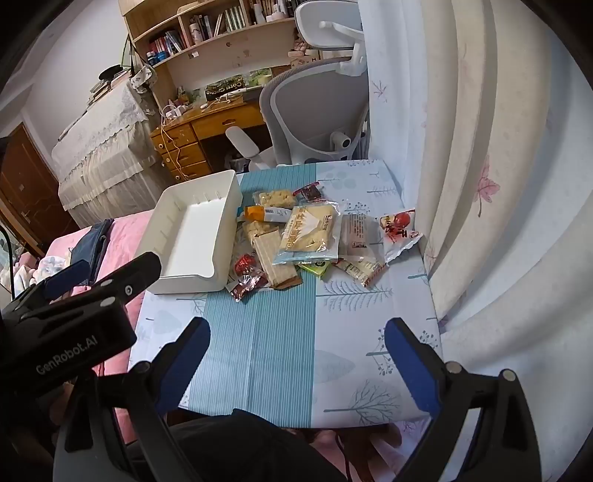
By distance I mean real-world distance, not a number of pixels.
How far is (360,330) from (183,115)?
1.592 m

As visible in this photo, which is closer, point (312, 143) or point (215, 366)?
point (215, 366)

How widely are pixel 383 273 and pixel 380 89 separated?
0.436 meters

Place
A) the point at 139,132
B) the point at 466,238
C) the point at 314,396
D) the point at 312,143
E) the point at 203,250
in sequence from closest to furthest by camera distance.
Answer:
1. the point at 466,238
2. the point at 314,396
3. the point at 203,250
4. the point at 312,143
5. the point at 139,132

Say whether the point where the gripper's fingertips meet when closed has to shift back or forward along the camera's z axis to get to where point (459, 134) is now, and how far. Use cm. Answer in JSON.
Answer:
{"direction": "forward", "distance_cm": 5.6}

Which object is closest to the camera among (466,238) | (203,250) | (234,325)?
(466,238)

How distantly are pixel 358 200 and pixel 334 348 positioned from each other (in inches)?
13.96

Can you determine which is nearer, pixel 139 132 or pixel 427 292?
pixel 427 292

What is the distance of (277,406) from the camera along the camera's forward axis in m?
0.314

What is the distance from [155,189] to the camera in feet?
4.577

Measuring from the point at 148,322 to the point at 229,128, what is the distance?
774 millimetres

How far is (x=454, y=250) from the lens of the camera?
26.8 centimetres

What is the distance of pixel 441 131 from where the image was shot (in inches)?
8.70

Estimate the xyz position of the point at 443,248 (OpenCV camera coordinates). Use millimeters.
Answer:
(243, -11, 322)

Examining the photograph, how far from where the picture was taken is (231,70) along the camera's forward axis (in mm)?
1212

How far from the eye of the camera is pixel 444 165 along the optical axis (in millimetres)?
254

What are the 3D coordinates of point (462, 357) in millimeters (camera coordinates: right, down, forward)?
(238, 148, 238)

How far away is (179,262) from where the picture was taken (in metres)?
0.520

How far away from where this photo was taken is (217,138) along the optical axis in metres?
1.440

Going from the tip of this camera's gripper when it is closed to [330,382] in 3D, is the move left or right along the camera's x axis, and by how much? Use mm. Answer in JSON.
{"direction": "right", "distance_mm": 52}

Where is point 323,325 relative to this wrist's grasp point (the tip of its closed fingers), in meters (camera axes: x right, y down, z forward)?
(0.044, 0.086, 0.254)

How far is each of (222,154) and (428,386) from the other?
1.807 m

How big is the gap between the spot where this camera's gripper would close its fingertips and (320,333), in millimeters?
268

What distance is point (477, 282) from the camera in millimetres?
268

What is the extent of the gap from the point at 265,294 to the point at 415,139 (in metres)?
0.417

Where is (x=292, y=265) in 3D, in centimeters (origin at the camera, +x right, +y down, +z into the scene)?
(-0.9, 1.9, 44.3)

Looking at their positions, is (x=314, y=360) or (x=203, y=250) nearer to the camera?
(x=314, y=360)
